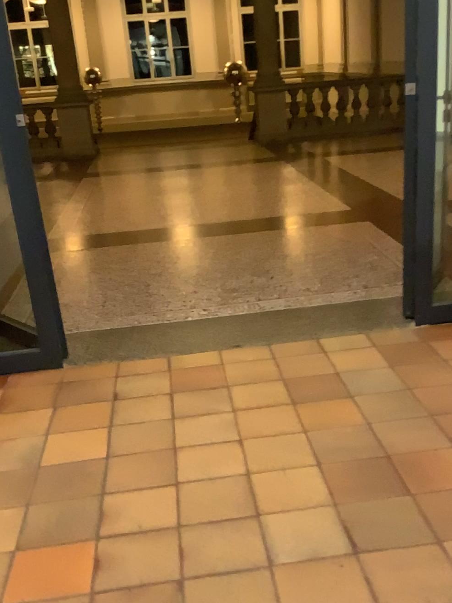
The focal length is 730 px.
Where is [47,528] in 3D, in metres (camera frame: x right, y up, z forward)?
(-0.57, -0.72, 2.32)

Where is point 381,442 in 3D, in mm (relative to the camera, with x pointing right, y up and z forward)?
(571, -517, 2639)

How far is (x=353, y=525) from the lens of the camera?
2.19 m

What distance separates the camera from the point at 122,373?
3.45 metres

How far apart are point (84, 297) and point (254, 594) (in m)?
2.93

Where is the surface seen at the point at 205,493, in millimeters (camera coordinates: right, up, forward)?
(-69, -646, 2428)

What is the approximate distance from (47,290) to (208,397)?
36.1 inches

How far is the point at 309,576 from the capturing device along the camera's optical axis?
1986 millimetres

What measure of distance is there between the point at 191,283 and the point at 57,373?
140 centimetres

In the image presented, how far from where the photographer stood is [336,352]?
3.47 m

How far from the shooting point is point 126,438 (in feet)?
9.31

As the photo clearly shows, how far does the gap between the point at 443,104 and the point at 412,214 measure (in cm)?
67

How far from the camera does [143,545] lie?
2.19 m

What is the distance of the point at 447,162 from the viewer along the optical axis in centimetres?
388

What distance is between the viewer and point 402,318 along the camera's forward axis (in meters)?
3.78

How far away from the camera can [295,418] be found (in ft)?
9.43

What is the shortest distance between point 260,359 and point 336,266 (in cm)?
152
